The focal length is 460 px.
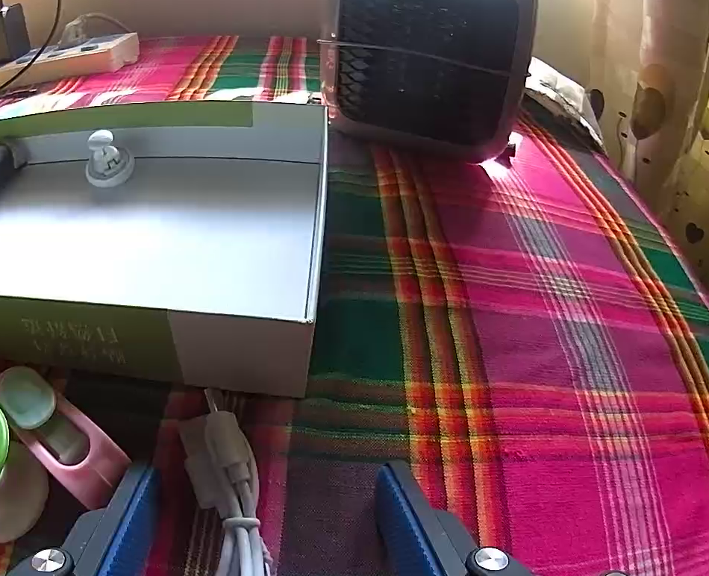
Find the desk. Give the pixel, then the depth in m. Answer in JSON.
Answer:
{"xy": [530, 317], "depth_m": 0.182}

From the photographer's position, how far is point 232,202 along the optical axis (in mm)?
205

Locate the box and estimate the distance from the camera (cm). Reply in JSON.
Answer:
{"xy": [89, 332], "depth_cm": 11.4}

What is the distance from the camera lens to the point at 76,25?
36.5 cm

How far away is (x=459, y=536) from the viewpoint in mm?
84

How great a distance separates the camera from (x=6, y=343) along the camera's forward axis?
11.9 centimetres

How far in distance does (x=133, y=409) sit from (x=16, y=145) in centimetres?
19.9

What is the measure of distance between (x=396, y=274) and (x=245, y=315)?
0.290 feet

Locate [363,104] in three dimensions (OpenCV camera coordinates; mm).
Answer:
(8, -104, 248)

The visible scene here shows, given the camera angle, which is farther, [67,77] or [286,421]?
[67,77]

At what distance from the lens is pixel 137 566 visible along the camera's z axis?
79 mm

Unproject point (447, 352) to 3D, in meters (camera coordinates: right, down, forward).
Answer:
(0.034, 0.022, 0.161)

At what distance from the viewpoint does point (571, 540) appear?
116 mm

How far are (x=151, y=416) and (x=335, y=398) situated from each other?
0.057m

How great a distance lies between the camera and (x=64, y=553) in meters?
0.061

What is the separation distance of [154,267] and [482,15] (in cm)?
20.4

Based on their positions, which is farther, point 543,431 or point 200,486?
point 543,431

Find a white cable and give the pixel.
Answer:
(240, 526)

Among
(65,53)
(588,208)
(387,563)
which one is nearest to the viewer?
(387,563)

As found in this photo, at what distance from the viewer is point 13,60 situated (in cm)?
35.5
